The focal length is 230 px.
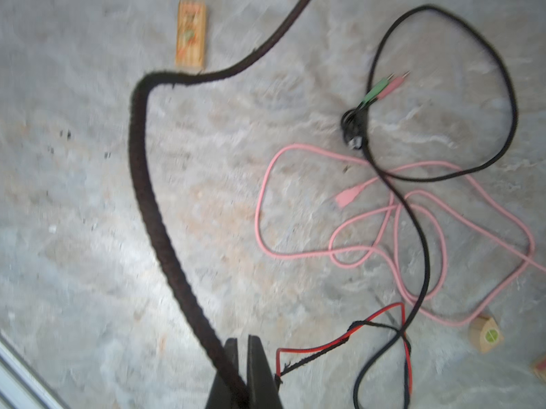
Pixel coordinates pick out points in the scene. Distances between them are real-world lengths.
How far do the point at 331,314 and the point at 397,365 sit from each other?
0.106 metres

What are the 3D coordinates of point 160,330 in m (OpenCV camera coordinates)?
(-0.135, 0.142, 0.253)

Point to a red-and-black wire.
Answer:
(335,342)

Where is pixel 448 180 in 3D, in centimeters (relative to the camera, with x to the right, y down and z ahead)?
(20.6, -2.5, 30.7)

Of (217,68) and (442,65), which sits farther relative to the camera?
(442,65)

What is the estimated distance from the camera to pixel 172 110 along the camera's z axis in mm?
256

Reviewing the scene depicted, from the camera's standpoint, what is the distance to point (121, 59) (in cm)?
24.7

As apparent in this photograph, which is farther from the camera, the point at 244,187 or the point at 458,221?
the point at 458,221

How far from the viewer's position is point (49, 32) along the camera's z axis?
23.5 centimetres

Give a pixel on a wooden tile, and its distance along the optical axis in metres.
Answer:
[191,35], 0.245 metres

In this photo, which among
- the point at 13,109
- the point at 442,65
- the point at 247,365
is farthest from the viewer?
the point at 442,65

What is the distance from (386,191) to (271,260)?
157mm

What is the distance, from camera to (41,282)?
23.1 centimetres

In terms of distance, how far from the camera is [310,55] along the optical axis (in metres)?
0.280

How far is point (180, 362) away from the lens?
257 millimetres

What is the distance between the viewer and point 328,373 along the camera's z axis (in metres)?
0.286

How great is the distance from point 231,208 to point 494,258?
326 millimetres

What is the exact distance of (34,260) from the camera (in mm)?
231

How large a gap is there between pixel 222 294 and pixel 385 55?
12.65 inches
